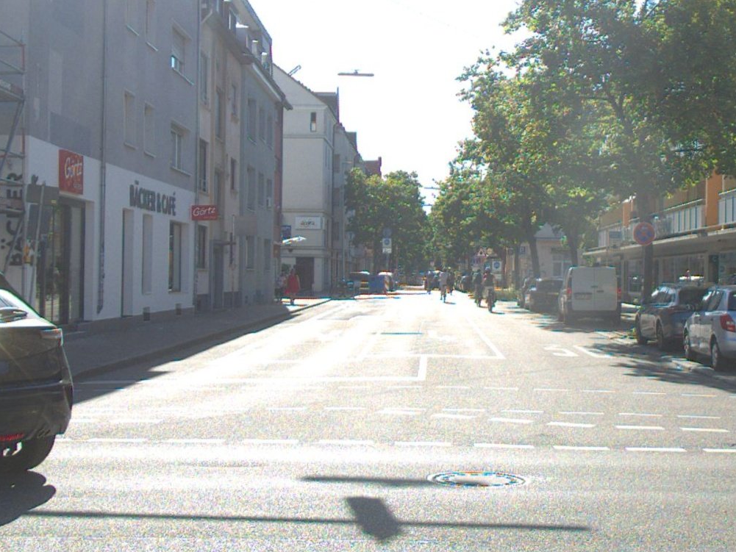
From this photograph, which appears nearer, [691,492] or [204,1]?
[691,492]

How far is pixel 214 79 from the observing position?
42798 mm

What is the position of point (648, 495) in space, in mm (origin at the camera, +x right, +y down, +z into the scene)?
(1969, 1470, 8267)

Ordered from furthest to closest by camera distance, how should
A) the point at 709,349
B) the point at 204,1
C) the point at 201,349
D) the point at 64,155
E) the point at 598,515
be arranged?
the point at 204,1 → the point at 201,349 → the point at 64,155 → the point at 709,349 → the point at 598,515

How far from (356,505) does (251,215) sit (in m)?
44.8

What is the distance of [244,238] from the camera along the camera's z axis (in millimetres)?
50027

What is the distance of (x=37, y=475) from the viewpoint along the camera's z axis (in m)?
8.79

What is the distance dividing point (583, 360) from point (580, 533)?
16.2 meters

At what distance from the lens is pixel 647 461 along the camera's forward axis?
32.4ft

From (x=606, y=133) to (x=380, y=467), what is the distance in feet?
92.2

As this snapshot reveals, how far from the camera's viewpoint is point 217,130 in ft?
147

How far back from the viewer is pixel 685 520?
7318 mm

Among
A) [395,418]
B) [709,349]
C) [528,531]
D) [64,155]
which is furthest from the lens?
[64,155]

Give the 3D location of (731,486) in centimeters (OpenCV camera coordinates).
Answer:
(265, 146, 856)

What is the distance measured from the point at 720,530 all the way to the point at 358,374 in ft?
40.0

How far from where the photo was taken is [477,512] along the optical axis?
7.59m

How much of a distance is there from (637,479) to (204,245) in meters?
34.6

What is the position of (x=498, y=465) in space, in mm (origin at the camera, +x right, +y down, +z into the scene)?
(1038, 1440, 9441)

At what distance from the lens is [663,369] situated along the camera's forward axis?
70.9 feet

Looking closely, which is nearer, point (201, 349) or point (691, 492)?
point (691, 492)

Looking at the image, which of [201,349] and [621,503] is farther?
[201,349]

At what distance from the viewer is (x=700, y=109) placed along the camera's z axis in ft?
94.6

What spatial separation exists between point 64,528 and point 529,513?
9.26 ft
